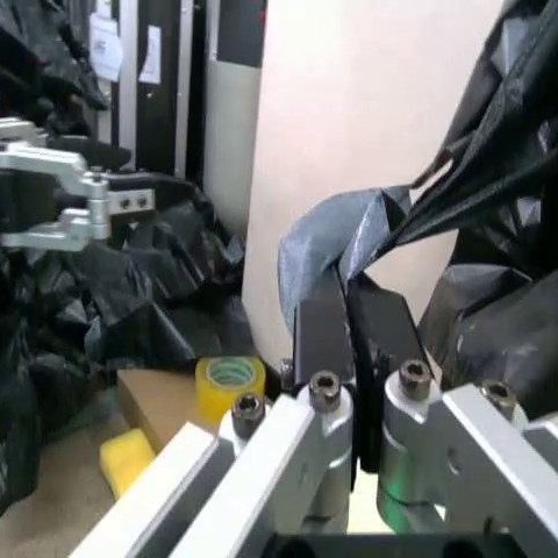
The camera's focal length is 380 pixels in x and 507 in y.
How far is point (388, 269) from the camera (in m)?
0.57
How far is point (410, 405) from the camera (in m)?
0.08
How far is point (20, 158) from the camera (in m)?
0.19
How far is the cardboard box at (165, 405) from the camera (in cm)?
65.7
